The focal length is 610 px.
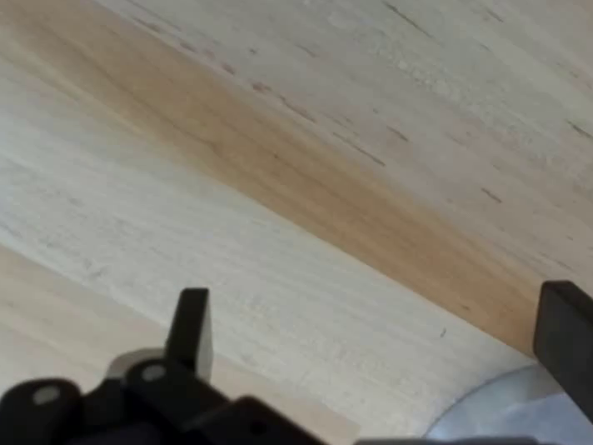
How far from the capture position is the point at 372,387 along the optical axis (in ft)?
0.847

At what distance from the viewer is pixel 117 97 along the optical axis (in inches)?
8.45

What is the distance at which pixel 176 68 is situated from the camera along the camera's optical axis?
0.696 ft

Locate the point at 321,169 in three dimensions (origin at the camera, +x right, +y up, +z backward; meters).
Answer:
(0.009, 0.020, -0.228)

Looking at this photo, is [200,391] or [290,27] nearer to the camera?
[200,391]

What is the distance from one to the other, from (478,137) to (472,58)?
0.028m

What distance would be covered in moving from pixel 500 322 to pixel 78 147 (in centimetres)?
17.9

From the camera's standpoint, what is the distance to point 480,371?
25.7 centimetres

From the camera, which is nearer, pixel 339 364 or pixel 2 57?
pixel 2 57

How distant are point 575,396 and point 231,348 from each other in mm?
141

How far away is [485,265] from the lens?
24.4 centimetres

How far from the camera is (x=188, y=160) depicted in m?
0.225

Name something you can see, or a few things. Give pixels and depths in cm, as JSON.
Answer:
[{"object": "metal plate", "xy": [495, 412], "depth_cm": 25.1}]

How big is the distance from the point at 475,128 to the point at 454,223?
36 millimetres

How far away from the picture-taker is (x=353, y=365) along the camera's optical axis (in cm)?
25.4

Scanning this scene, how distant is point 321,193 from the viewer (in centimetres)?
23.2

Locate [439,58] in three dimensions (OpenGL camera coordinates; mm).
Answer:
(49, 56, -217)
